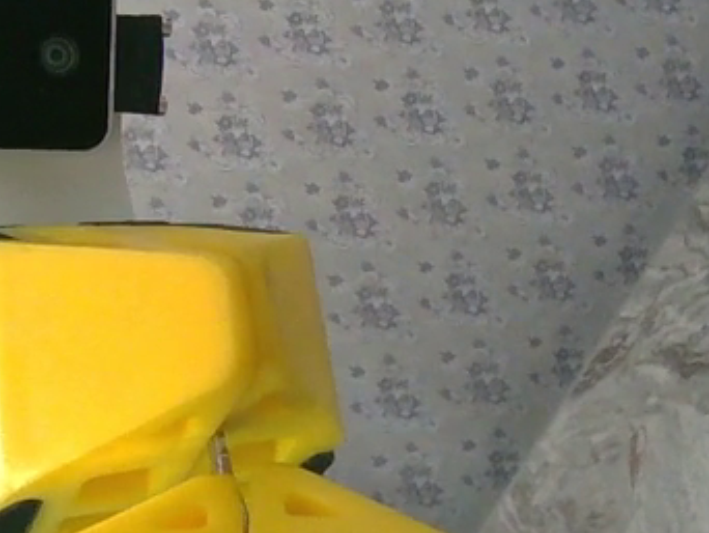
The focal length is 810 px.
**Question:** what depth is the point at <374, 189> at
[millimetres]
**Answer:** about 743 millimetres

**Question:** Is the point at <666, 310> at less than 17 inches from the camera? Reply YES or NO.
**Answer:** NO

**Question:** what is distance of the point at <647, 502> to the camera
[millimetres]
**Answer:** about 577 millimetres

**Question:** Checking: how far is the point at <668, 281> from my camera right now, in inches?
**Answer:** about 27.5 inches

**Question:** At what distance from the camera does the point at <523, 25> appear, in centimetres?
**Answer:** about 76.6 centimetres

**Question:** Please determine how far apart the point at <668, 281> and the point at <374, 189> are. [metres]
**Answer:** about 0.252 metres

